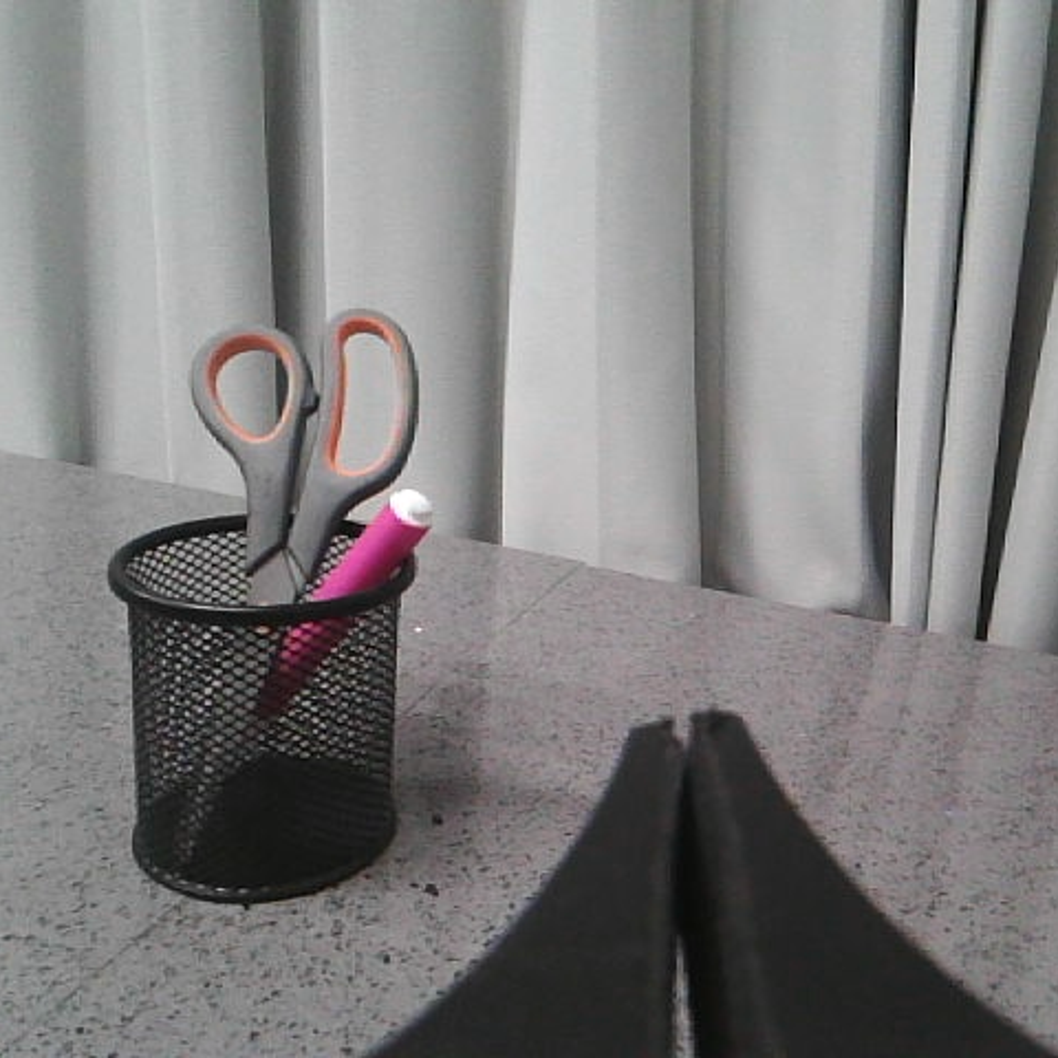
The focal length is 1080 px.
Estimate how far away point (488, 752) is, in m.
0.43
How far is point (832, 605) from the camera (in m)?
0.67
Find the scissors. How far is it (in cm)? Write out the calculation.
Pixel: (289, 527)
Opposite edges: (243, 471), (415, 423)
Apparent span = √((415 - 243)² + (471 - 423)²) = 179 px
Physical span ≈ 6.2 cm
Distance = focal length × physical span / apparent span = 1080 × 6.2 / 179 = 37.4 cm
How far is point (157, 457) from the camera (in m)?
0.74
